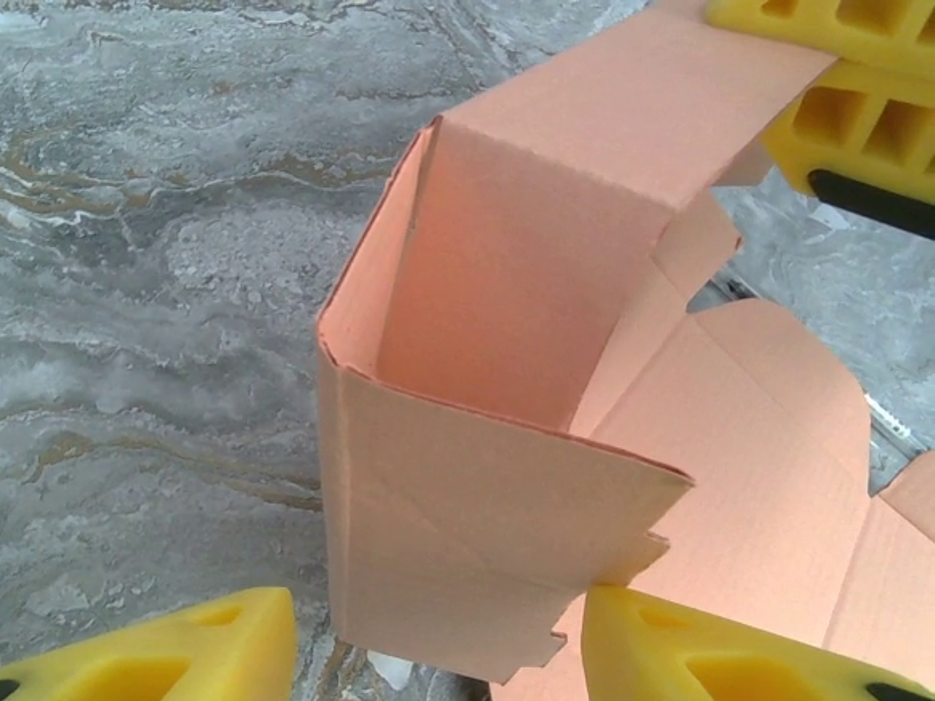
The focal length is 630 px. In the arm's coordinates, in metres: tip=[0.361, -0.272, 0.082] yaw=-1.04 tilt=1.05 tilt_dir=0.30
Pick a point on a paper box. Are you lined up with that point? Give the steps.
Paper box: pixel (526, 400)
Spot straight below the gripper: (364, 661)
Error right in the image ≈ 0.005 m
Error up in the image ≈ 0.028 m
Image right, in the arm's axes = (cos(yaw), sin(yaw)) = (cos(-1.04), sin(-1.04)) = (0.506, -0.862)
Image up, in the arm's axes = (-sin(yaw), cos(yaw)) = (0.862, 0.506)
Move = error right · image right + error up · image up = 0.005 · (0.506, -0.862) + 0.028 · (0.862, 0.506) = (0.027, 0.010) m
Goal = tip + move = (0.361, -0.272) + (0.027, 0.010) = (0.388, -0.262) m
Distance to move = √(0.027² + 0.010²) = 0.029 m
Lined up (within 0.02 m)? 0.029 ≥ 0.02, so no
